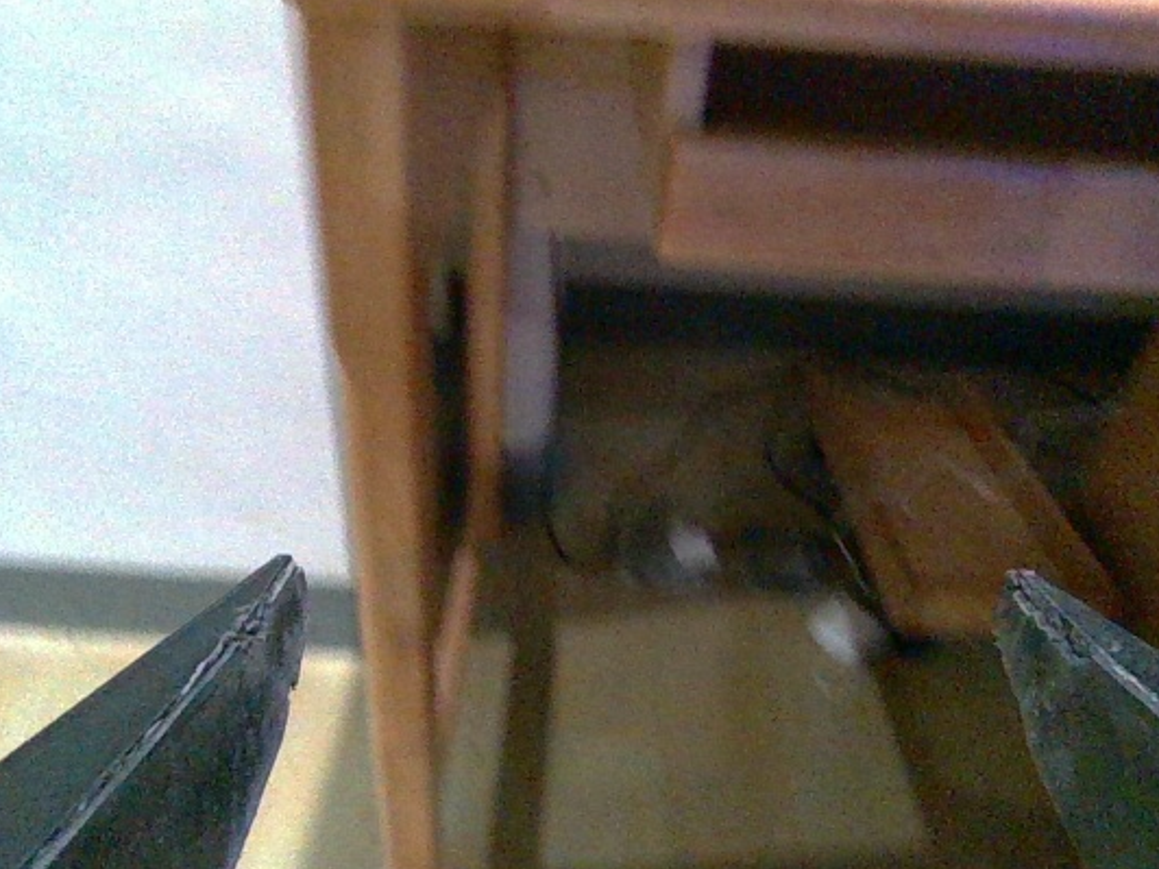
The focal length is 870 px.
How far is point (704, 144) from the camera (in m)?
0.32
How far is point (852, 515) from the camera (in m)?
1.12
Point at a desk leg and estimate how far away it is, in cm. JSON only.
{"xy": [371, 247], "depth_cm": 36.0}
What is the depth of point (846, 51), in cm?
29.4
